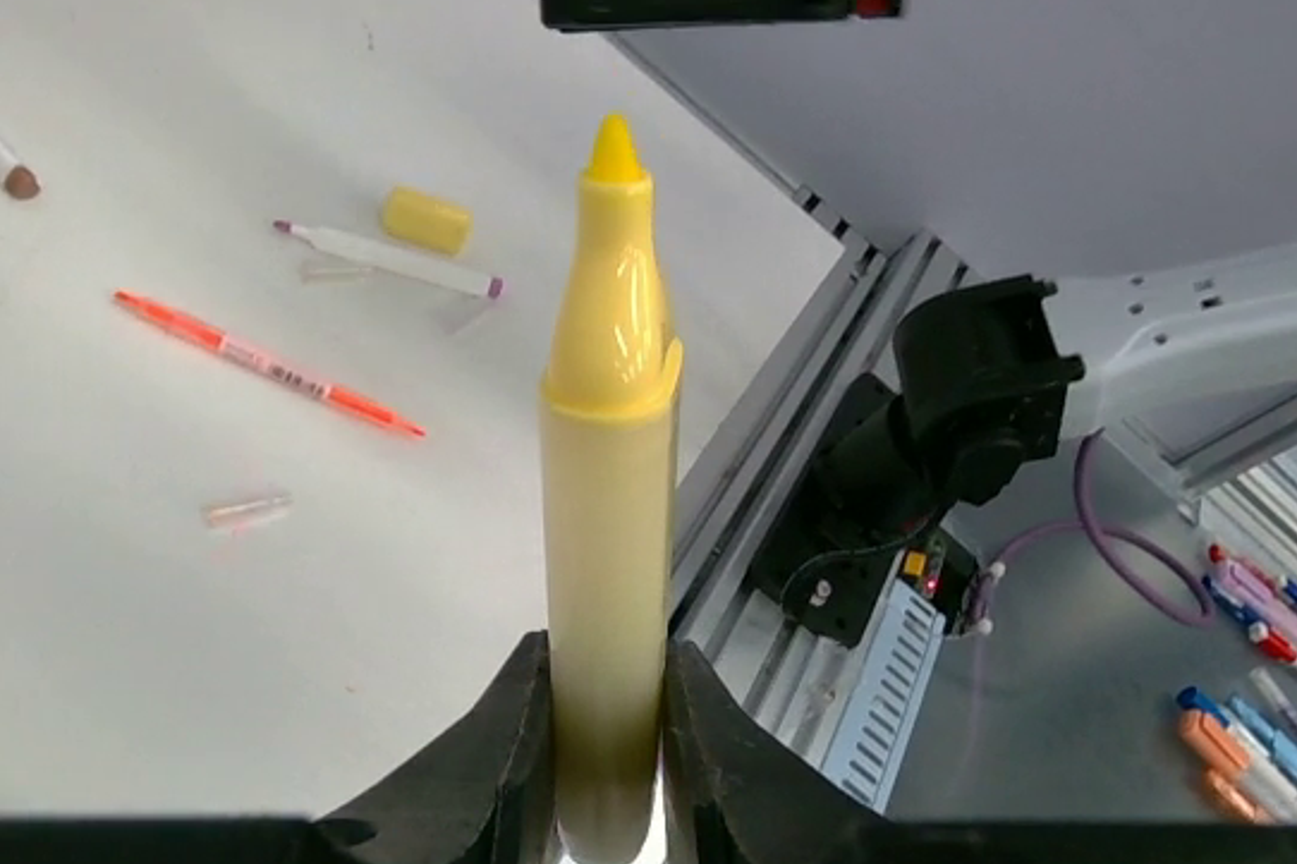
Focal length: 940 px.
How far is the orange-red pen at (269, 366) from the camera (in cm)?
38.2
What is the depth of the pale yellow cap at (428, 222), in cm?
45.4
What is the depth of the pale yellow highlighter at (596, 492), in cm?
10.2
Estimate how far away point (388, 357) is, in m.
0.437
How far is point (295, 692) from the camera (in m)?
0.348
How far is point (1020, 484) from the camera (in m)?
0.640
